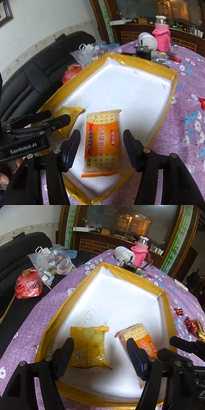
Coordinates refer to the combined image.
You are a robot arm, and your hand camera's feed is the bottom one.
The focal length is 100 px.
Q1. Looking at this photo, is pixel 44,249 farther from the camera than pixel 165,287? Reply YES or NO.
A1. YES

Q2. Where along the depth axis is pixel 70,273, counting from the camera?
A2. About 0.273 m

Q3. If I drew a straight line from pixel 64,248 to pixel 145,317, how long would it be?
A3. About 1.115 m

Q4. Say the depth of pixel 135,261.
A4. About 0.458 m

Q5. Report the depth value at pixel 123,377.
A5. About 0.125 m

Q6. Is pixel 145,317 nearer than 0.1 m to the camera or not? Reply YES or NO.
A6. NO

